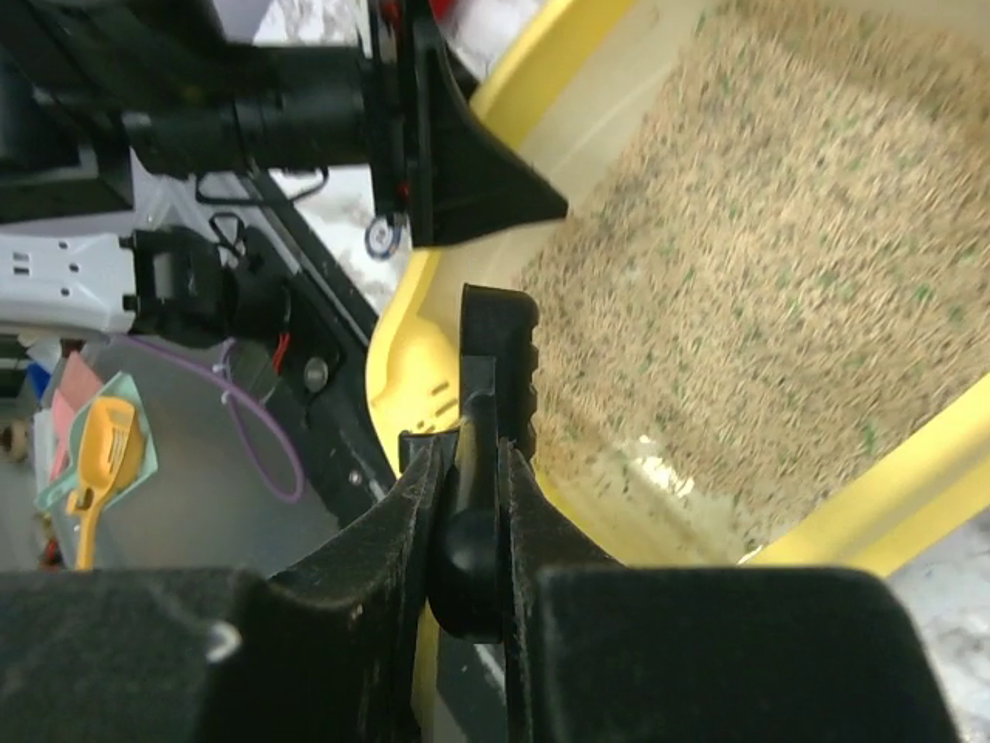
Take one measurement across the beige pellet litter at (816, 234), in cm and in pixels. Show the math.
Real span ~ 28.5 cm
Opposite edges: (625, 507), (955, 36)
Span in the image = sqrt((955 - 625)**2 + (507 - 36)**2) = 575 px
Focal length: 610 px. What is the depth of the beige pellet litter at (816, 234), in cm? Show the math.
Distance = focal length * real span / span in the image = 610 * 28.5 / 575 = 30.2 cm
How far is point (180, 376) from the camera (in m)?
0.674
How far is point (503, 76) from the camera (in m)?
0.311
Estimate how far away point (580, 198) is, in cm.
39.8
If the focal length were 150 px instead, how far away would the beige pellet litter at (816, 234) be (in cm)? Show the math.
Distance = focal length * real span / span in the image = 150 * 28.5 / 575 = 7.4 cm
